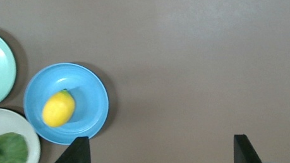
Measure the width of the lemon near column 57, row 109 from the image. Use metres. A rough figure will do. Roughly 0.08 m.
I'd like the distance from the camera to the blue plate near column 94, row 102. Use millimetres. Maybe 599 mm.
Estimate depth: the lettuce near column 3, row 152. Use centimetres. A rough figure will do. It's 60 cm away.
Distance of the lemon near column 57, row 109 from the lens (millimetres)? The depth is 552 mm.
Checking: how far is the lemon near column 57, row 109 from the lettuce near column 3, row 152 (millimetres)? 207 mm
